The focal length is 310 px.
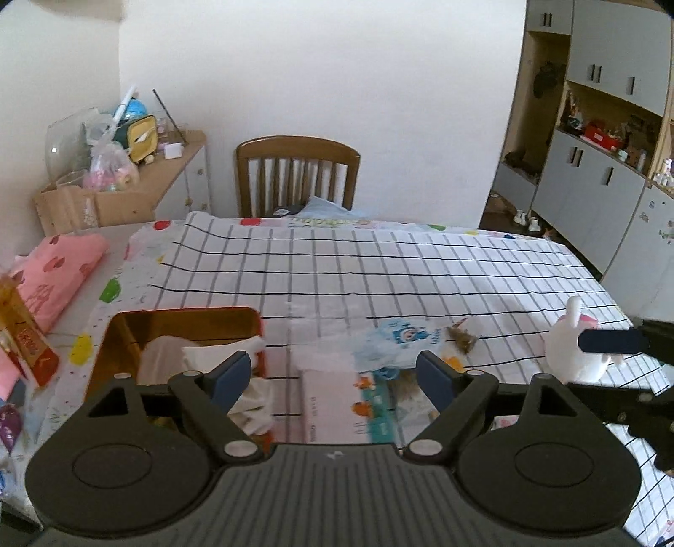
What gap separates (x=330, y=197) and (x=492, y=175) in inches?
32.21

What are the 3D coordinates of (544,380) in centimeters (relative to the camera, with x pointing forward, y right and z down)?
(8.6, 7.1, 3.4)

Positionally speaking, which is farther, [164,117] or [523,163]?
[523,163]

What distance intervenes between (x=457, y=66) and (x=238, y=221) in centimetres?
107.9

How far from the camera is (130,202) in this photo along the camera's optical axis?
0.557m

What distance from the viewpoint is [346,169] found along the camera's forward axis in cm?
112.0

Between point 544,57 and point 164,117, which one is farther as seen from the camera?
point 544,57

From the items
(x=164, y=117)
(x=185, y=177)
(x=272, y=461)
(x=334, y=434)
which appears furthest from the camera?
(x=164, y=117)

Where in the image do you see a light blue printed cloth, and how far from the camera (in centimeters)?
(396,333), 38.0 centimeters

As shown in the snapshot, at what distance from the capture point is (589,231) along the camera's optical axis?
5.808 feet

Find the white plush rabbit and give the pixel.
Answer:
(573, 349)

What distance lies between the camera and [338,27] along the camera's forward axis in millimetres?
860

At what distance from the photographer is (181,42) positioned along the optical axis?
31.05 inches

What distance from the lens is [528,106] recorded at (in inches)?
92.94

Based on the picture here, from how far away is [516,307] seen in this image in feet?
1.527

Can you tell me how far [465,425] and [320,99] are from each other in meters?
1.198

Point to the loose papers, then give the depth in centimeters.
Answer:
(337, 404), 29.6 centimeters

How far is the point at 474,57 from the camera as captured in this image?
37.67 inches

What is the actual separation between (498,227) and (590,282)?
2009 millimetres

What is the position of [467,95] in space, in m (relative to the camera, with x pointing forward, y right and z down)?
(1.067, 0.556, -0.770)

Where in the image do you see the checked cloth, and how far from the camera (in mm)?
[421, 269], 525 mm
